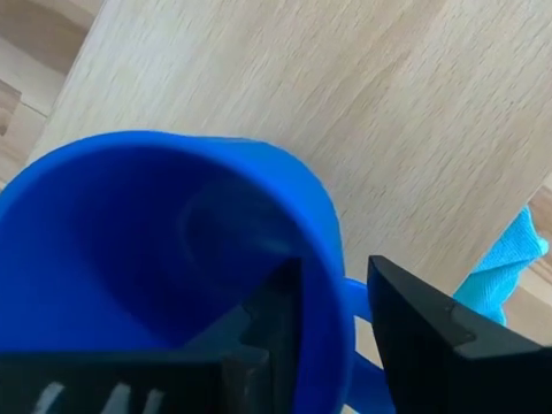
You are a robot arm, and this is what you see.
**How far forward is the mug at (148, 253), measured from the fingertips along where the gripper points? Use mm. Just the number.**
23

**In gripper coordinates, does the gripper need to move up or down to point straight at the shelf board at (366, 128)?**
up

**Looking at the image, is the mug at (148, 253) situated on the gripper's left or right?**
left

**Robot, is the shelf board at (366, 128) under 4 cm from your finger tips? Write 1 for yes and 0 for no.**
0

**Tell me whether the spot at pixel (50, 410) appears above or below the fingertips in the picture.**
below

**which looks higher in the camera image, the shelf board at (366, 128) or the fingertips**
the shelf board at (366, 128)

